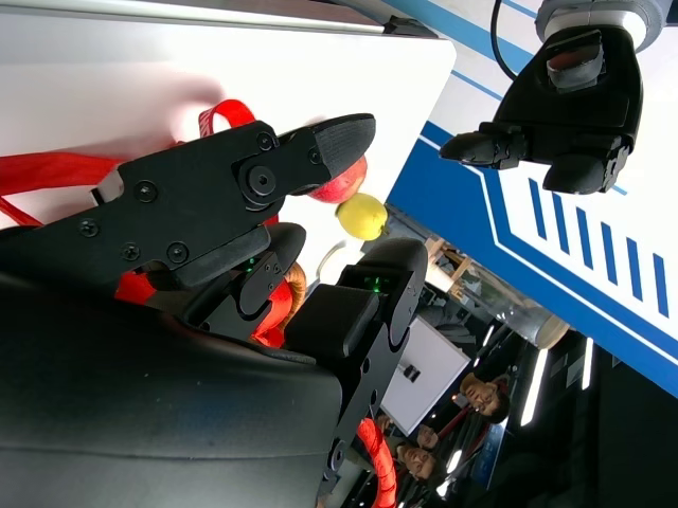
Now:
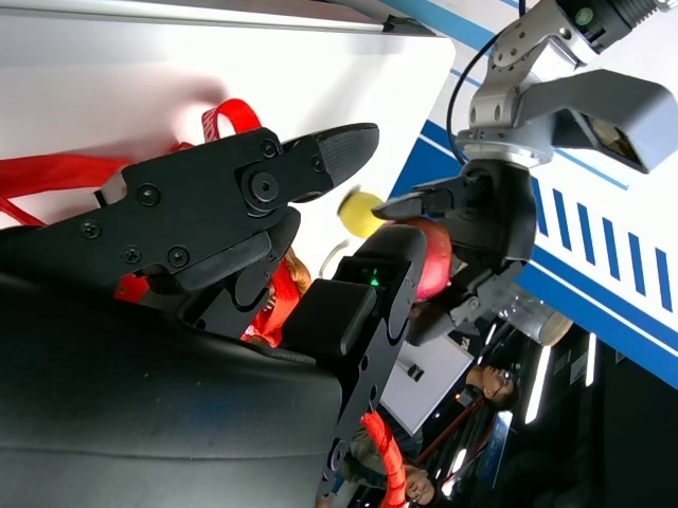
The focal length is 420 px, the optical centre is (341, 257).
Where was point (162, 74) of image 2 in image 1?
[160, 74]
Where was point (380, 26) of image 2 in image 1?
[381, 28]
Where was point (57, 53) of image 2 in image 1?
[55, 52]
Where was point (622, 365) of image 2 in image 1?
[618, 369]
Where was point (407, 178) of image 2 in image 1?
[406, 178]
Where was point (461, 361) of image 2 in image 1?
[458, 362]
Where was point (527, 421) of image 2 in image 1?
[522, 423]
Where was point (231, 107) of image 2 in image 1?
[228, 107]
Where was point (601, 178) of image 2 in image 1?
hidden
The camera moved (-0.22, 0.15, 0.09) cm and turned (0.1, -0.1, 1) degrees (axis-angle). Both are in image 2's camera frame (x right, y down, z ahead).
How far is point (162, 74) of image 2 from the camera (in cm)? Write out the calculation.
In image 1: (160, 74)
Lens distortion: small
Corrected for the turn = (160, 74) rotated by (-0.1, 0.1, -1) degrees = (158, 78)
Shift in x = 158 - 162 = -4 px, too small to triangulate
Depth by eye ≈ 20.0 cm
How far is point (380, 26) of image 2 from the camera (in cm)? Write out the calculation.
In image 1: (381, 28)
Lens distortion: small
Corrected for the turn = (381, 28) rotated by (-0.1, 0.1, -1) degrees = (378, 28)
Shift in x = 378 - 380 = -2 px, too small to triangulate
Depth by eye ≈ 38.2 cm
